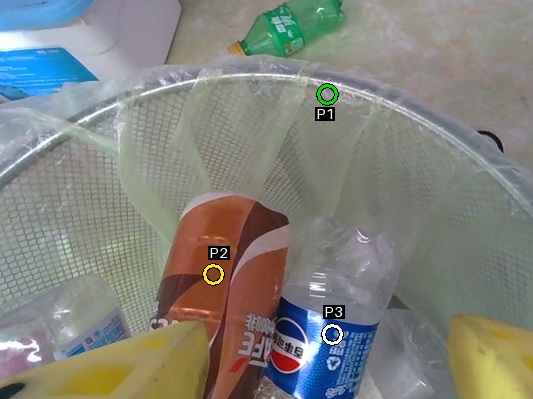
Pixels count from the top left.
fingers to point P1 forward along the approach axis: 85 mm
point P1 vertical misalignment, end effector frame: Up by 40 mm
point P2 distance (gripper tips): 93 mm
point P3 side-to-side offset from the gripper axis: Right by 4 mm
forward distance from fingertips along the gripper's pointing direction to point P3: 71 mm
